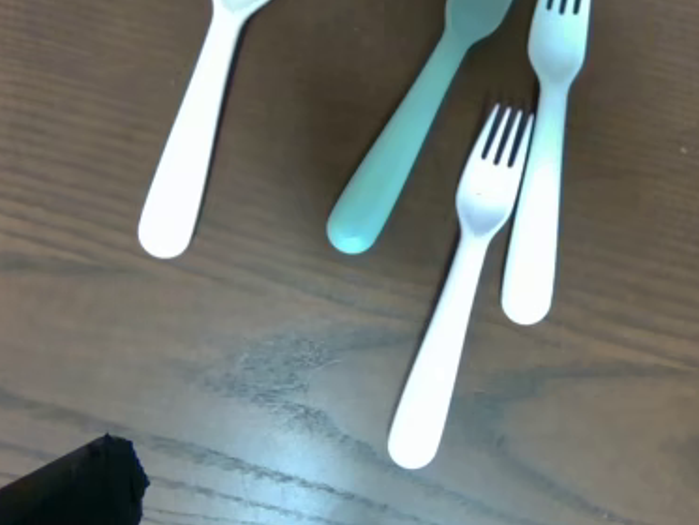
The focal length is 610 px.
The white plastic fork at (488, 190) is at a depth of 26.6cm.
